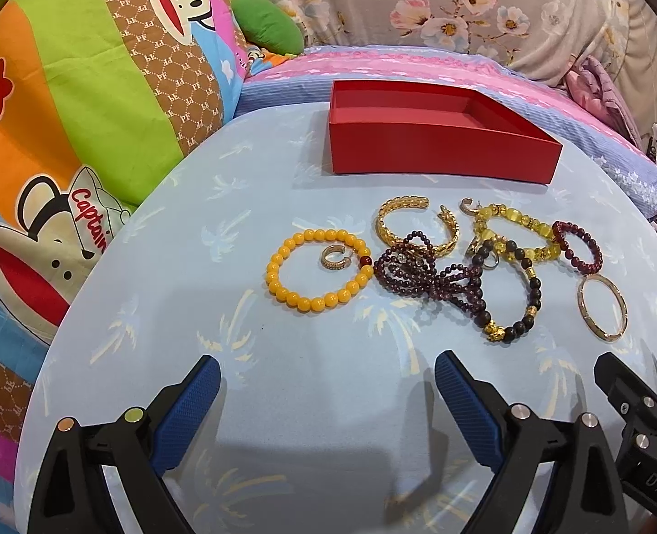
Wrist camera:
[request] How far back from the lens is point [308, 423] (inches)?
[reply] Maybe 4 inches.
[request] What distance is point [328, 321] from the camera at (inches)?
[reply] About 6 inches from the camera.
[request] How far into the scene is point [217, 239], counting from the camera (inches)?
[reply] Point [217, 239] sits about 8 inches away.
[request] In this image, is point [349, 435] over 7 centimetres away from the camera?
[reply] Yep
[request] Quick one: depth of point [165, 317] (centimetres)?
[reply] 15 centimetres, roughly.
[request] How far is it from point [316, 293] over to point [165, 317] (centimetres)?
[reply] Around 10 centimetres, point to point.
